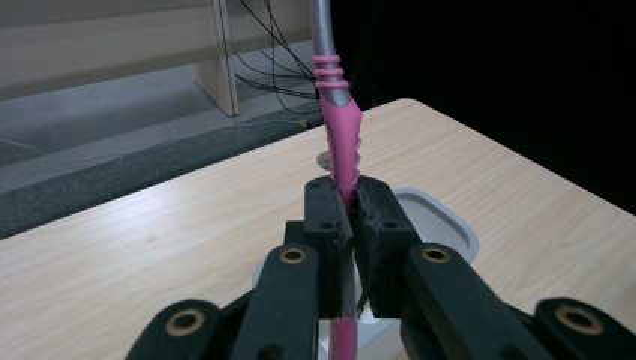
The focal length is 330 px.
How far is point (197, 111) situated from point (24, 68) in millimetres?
728

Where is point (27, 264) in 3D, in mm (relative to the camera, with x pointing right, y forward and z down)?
(-284, 315, 82)

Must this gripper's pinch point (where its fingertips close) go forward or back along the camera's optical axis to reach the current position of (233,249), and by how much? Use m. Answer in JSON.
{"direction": "forward", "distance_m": 0.231}

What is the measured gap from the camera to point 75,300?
291 mm

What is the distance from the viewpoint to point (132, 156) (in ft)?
4.652

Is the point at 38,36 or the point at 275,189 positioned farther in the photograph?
the point at 38,36

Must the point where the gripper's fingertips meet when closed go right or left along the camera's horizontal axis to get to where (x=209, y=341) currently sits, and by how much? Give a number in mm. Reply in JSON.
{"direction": "left", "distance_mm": 27}

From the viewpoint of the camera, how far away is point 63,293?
29.6cm

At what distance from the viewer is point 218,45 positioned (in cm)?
146.6

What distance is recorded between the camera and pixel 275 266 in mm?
68

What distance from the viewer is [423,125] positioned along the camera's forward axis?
1.832 ft

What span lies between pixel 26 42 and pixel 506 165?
4.710 feet

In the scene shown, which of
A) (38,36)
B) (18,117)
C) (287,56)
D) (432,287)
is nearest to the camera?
(432,287)

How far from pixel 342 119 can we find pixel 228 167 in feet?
1.222

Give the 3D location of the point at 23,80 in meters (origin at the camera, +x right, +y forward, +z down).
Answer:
(-1.016, 1.114, -0.345)

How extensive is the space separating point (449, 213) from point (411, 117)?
366mm

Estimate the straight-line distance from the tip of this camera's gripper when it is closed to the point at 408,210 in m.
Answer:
0.159

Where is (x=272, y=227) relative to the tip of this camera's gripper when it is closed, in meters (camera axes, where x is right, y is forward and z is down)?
(-0.062, 0.257, 0.046)

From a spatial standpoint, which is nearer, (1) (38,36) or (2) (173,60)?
(1) (38,36)

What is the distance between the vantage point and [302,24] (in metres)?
1.667

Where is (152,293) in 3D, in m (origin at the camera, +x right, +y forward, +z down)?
(-0.155, 0.302, 0.105)

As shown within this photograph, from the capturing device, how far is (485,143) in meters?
0.524

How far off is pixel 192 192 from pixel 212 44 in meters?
1.251

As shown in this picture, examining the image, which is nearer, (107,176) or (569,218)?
(569,218)

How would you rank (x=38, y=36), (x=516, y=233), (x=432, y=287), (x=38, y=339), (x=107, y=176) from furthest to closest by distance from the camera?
1. (x=107, y=176)
2. (x=38, y=36)
3. (x=516, y=233)
4. (x=38, y=339)
5. (x=432, y=287)

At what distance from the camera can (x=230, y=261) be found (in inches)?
13.11

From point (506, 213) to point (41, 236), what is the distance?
0.535 meters
